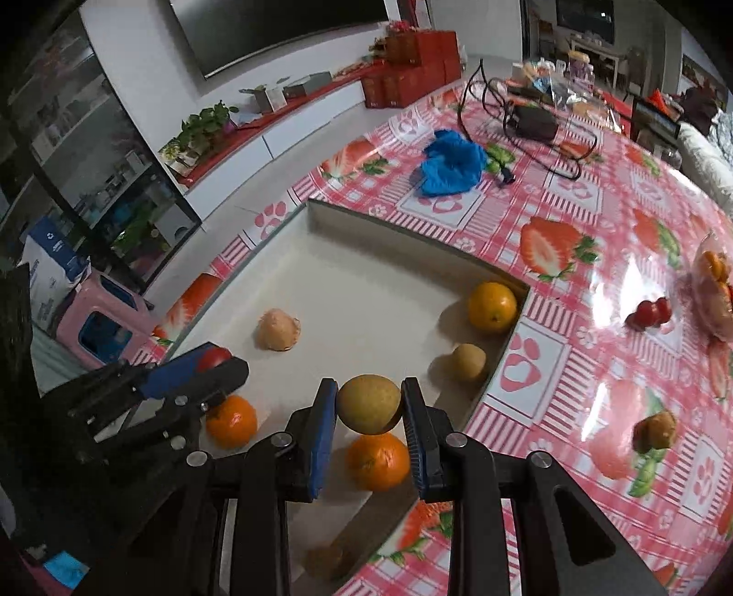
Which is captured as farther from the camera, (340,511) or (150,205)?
(150,205)

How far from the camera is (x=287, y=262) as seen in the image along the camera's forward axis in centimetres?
25.4

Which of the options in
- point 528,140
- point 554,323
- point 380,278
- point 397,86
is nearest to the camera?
point 554,323

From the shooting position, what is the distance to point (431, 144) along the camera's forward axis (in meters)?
0.305

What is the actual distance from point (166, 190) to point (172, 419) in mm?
1421

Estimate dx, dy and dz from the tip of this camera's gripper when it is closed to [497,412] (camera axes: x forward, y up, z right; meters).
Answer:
(0.031, -0.027, 0.080)

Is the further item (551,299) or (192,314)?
(192,314)

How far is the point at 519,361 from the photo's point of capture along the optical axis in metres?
0.173

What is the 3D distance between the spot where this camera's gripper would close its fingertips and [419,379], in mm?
59

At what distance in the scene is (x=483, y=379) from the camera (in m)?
0.152

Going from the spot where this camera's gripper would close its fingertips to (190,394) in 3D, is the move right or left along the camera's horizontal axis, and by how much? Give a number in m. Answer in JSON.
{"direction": "left", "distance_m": 0.088}

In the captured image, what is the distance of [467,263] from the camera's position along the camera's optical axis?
0.185m

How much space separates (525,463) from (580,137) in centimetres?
51.7

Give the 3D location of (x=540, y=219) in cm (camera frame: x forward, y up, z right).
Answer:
(23.0, 9.2, 16.8)

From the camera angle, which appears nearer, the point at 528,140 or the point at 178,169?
the point at 528,140

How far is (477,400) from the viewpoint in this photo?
0.142m

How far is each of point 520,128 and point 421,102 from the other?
15.2 centimetres

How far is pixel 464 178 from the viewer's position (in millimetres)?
260

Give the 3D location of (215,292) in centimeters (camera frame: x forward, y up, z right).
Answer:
(20.9, 1.7, -12.8)

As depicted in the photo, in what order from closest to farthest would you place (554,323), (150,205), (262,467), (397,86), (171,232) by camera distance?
(262,467)
(554,323)
(150,205)
(171,232)
(397,86)

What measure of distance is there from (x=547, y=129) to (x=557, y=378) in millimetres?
358

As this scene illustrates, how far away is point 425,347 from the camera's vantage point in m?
0.189

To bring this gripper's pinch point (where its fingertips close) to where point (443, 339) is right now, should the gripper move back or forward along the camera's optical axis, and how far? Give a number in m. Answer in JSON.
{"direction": "forward", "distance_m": 0.060}

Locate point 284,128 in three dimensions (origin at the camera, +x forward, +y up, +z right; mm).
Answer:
(1336, 1079, -497)

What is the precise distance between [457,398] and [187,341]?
8.37 inches

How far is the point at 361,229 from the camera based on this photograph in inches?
9.17

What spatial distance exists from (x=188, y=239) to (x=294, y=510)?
4.959 ft
